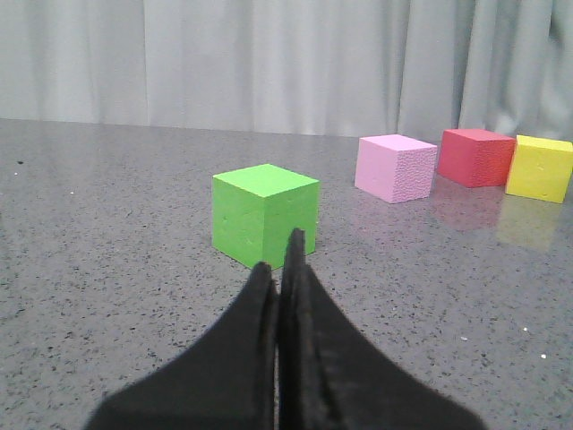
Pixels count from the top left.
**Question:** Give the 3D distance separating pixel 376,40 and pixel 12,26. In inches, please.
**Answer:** Straight line: 24.1in.

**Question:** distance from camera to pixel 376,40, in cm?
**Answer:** About 74.5cm from the camera.

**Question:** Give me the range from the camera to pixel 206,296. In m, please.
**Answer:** The camera is 0.294m from pixel 206,296.

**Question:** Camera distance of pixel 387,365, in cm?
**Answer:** 6.9cm.

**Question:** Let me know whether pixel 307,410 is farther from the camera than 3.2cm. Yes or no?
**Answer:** Yes.

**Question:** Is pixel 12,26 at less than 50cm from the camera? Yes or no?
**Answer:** No.

